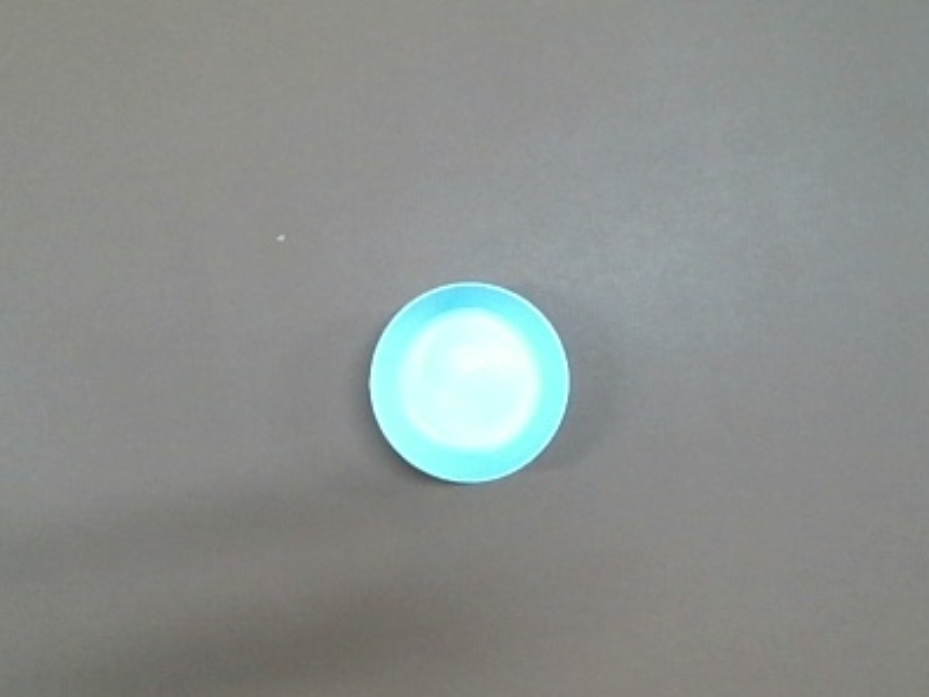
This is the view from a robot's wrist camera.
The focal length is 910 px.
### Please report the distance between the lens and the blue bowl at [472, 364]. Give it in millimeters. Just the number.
584

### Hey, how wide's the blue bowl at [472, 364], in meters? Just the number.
0.123

